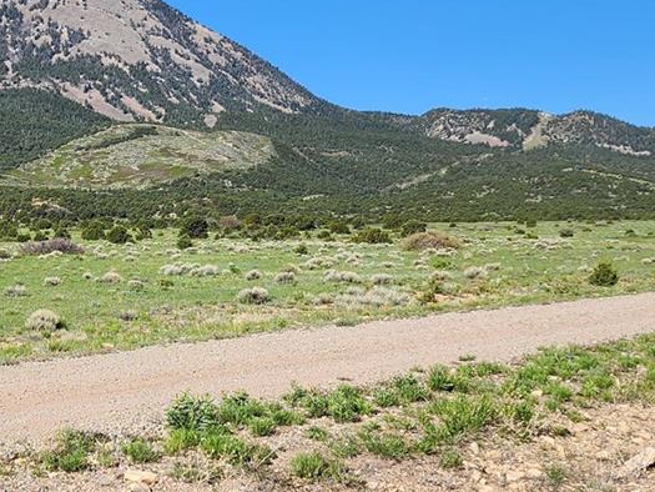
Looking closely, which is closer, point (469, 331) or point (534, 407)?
point (534, 407)

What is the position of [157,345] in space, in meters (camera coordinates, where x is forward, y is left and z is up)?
(19.07, 3.96, -2.27)

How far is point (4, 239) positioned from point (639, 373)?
190 feet

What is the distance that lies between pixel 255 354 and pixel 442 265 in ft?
87.8

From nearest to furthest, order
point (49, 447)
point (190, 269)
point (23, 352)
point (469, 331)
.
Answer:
point (49, 447), point (23, 352), point (469, 331), point (190, 269)

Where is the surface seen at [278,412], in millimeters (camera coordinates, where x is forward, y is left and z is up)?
(12977, 843, -2480)

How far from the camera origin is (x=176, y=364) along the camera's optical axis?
1677 centimetres

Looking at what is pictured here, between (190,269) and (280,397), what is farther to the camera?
(190,269)

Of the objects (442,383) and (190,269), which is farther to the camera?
(190,269)

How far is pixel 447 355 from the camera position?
18.3 meters

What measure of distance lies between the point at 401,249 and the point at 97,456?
47.8 meters

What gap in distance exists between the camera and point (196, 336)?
2041cm

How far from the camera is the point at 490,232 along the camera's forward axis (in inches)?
3017

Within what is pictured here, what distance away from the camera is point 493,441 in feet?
41.6

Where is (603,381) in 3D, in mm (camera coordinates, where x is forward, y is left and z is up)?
(15969, -4410, -2253)

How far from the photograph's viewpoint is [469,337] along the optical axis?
20766 millimetres

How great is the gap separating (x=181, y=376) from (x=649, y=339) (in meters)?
10.7

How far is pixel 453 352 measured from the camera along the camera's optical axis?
18.6 meters

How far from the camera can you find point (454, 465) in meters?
11.6

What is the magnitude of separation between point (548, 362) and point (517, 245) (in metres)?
43.8

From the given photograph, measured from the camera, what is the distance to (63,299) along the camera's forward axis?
2924 centimetres

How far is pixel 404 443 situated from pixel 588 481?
2.19m

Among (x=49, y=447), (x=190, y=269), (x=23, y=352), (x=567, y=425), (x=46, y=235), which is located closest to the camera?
(x=49, y=447)
